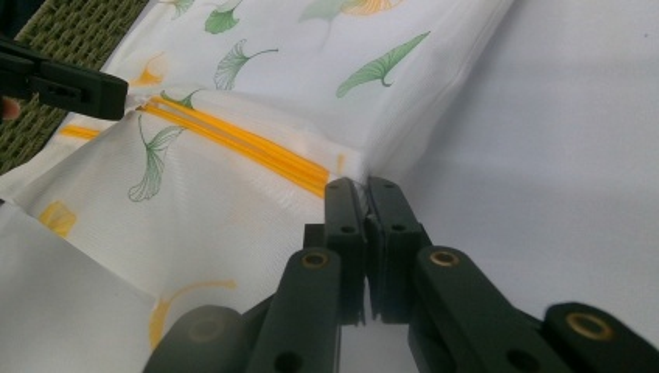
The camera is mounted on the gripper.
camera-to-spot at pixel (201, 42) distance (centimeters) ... 31.7
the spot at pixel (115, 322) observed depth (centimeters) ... 21.5
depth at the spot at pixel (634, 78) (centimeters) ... 13.7
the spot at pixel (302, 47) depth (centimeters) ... 24.4
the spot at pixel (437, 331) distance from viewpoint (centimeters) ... 6.3
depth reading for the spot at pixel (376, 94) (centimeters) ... 18.1
